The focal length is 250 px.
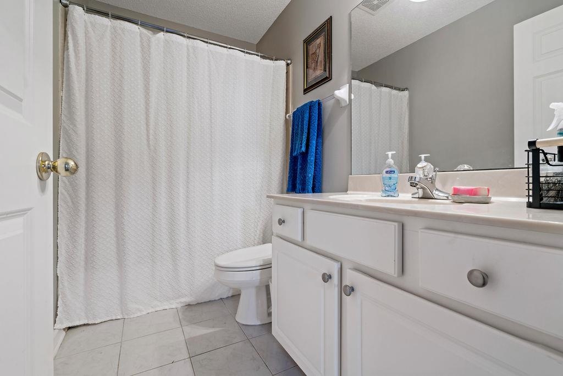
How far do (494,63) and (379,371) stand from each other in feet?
3.48

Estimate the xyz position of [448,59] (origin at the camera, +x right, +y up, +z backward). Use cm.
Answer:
(68, 52, -103)

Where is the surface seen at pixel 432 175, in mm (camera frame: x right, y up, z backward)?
(611, 49, -1026)

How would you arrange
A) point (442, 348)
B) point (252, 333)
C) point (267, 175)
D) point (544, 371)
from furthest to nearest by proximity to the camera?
point (267, 175)
point (252, 333)
point (442, 348)
point (544, 371)

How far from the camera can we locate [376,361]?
0.69 m

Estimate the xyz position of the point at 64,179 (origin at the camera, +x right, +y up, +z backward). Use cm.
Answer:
(-129, 5, -152)

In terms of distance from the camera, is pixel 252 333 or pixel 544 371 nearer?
pixel 544 371

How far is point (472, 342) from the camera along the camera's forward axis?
0.49 m

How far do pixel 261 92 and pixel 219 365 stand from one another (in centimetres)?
183

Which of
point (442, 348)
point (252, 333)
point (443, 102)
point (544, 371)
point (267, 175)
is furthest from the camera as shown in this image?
point (267, 175)

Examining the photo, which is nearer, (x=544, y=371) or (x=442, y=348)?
(x=544, y=371)

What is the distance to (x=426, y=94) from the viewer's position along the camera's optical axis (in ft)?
3.66

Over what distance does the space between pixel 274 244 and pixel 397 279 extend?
68 cm

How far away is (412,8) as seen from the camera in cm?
118

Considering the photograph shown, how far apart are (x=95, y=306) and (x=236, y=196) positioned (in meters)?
1.13

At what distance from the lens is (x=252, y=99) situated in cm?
203

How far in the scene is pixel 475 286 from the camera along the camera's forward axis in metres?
0.47

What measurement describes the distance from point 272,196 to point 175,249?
1.00 metres

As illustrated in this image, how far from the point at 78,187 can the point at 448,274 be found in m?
1.89

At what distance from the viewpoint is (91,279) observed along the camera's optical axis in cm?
160

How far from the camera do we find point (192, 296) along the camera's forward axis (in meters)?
1.87

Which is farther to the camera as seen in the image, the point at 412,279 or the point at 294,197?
the point at 294,197

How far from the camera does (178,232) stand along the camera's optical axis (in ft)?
5.95
